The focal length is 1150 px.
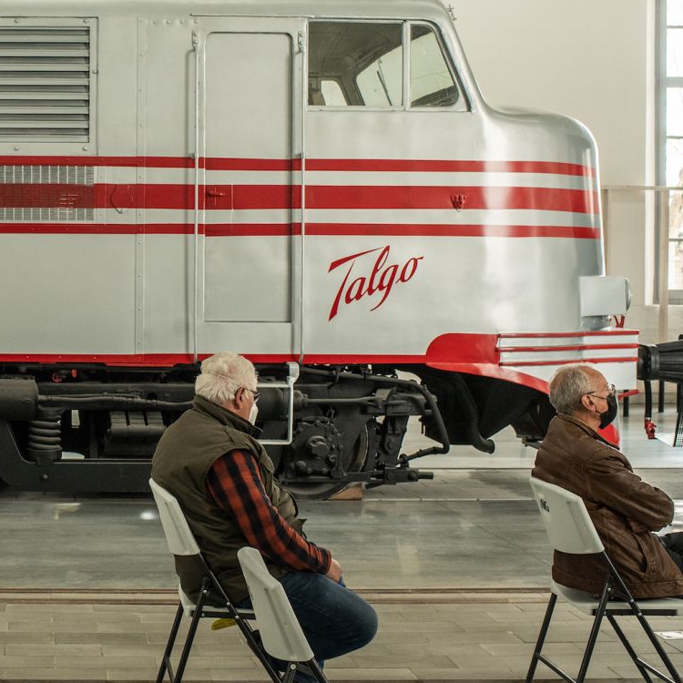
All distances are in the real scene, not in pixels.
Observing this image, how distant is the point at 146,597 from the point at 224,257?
96.5 inches

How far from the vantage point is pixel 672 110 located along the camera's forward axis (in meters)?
14.4

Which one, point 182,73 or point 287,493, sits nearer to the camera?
point 287,493

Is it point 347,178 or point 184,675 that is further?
point 347,178

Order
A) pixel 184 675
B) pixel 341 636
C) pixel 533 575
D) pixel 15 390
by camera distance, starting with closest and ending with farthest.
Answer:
pixel 341 636 < pixel 184 675 < pixel 533 575 < pixel 15 390

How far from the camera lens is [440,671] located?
4224mm

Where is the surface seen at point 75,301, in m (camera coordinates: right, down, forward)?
(-1.61, -0.24, 6.88)

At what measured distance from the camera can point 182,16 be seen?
22.5ft

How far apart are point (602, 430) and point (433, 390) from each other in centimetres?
111

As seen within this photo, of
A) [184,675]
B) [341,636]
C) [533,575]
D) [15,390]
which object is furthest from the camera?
[15,390]

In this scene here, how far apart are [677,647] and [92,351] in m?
3.79

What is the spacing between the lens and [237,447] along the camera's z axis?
343cm

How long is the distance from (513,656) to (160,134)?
3.85 metres

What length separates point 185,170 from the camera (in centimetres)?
687

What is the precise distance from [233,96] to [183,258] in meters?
1.03

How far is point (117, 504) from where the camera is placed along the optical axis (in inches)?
295

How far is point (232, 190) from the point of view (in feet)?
22.7

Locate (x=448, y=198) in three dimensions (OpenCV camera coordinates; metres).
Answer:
(0.65, -0.87, 7.08)

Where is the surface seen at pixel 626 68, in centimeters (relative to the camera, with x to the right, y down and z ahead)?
(333, -319, 1356)

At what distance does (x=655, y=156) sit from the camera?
14.2 metres

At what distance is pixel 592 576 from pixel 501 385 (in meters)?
3.72

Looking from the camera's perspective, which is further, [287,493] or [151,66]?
[151,66]

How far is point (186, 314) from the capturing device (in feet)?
22.7
